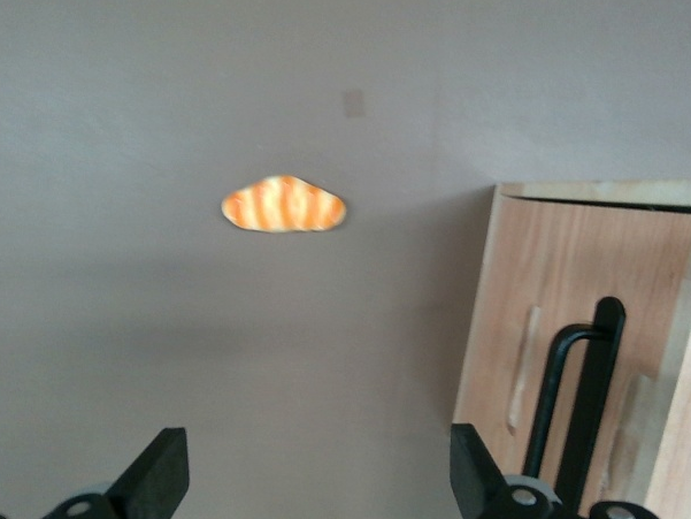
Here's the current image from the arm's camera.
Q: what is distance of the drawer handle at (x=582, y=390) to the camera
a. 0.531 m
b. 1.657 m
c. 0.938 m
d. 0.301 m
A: d.
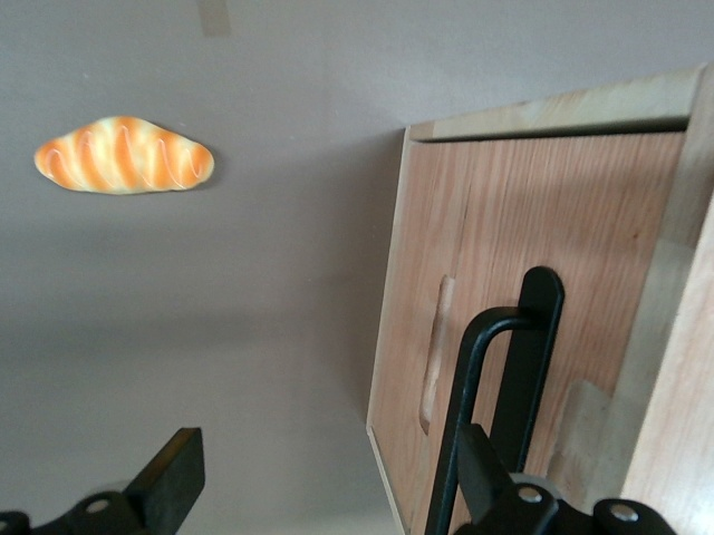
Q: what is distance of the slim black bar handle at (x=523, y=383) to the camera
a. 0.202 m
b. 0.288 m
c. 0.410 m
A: a.
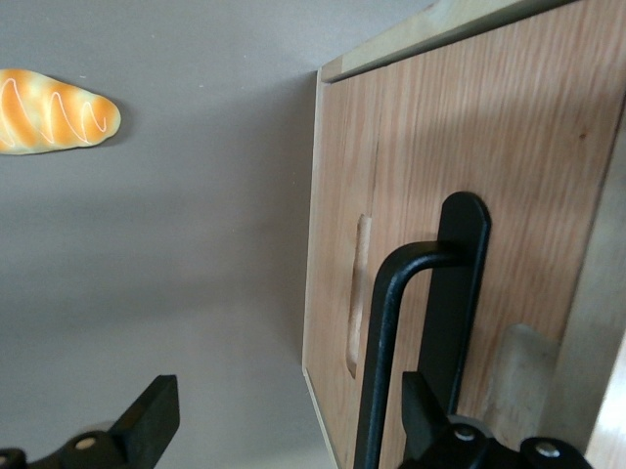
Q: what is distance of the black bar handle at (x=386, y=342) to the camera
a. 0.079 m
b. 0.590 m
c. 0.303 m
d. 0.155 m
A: d.
